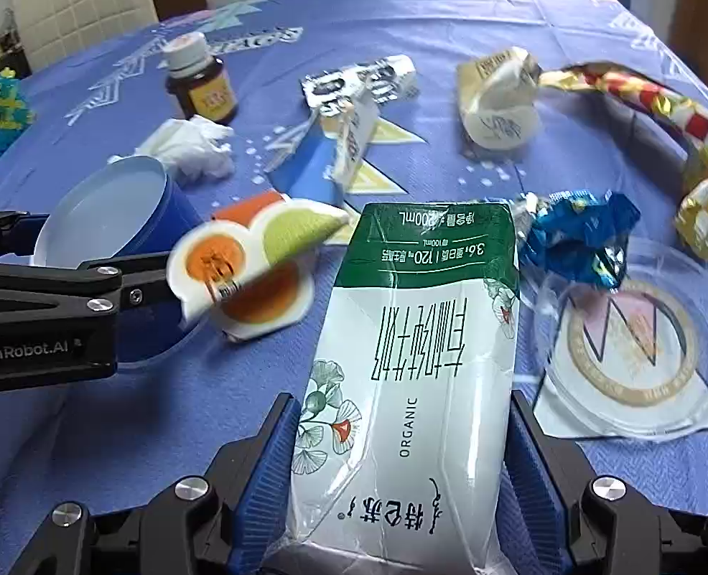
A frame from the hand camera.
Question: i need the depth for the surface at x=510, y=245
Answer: 4.7 inches or so.

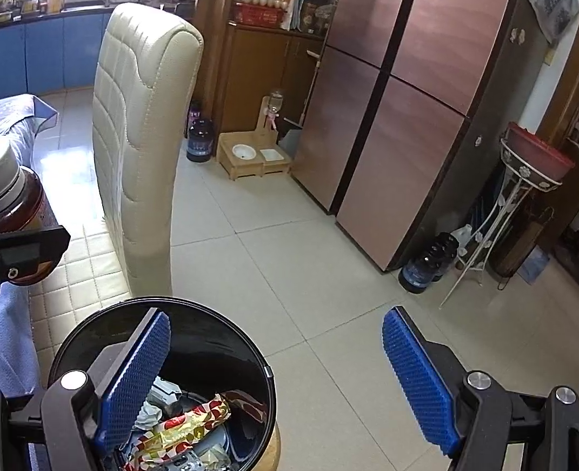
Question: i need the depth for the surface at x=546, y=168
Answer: 38.0 inches or so.

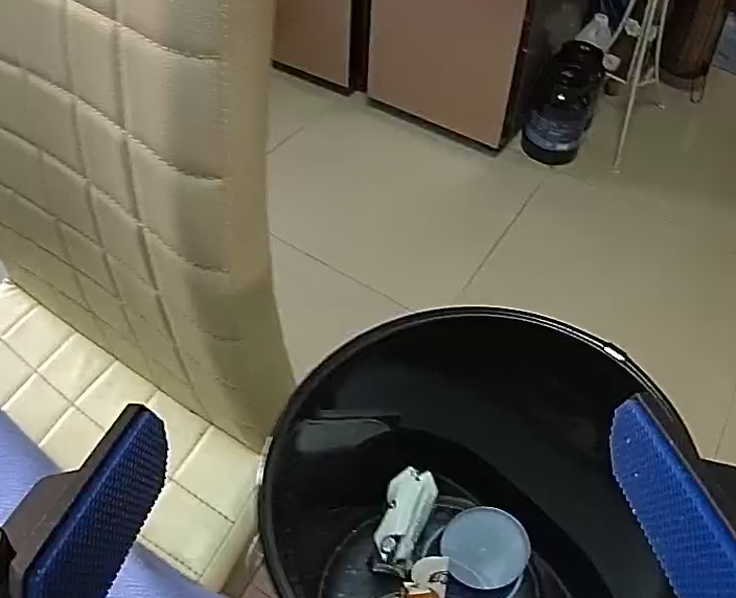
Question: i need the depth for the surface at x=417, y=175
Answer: 58.0 inches or so.

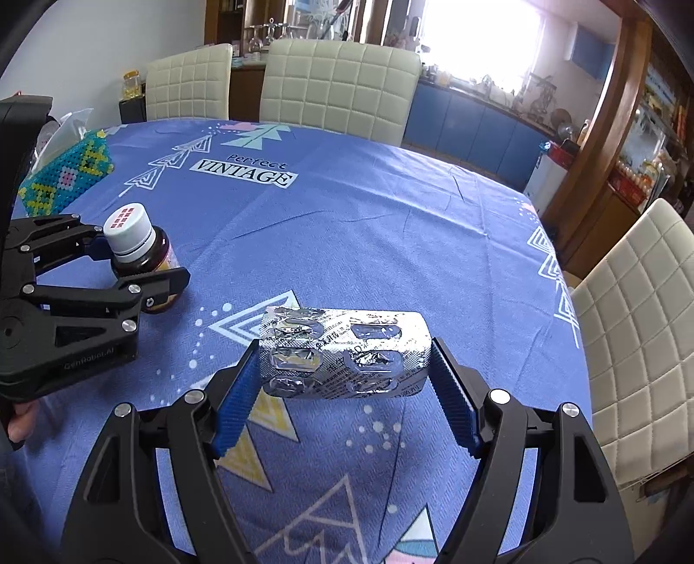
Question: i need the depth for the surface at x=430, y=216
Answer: 11.8 inches or so.

